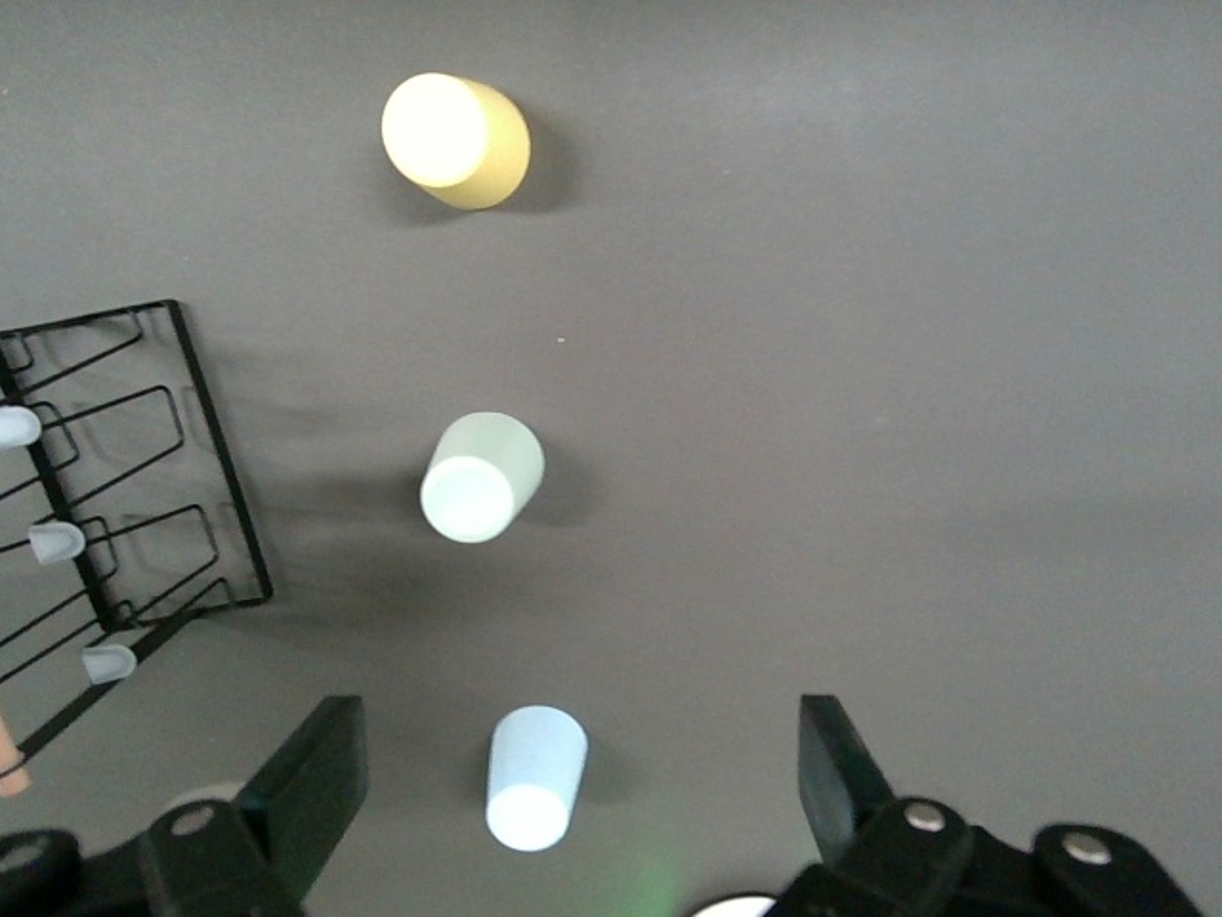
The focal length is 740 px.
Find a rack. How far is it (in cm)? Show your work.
Position in the image: (128, 463)
Edge pixels: (39, 325), (143, 659)
Span in pixels = √((143 - 39)² + (659 - 325)²) = 350 px
True span ≈ 24.1 cm
Distance from the camera = focal length · true span / span in pixels = 740 · 24.1 / 350 = 51.0 cm
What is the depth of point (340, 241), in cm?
48.6
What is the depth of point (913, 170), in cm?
47.5
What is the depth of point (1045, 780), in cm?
61.7
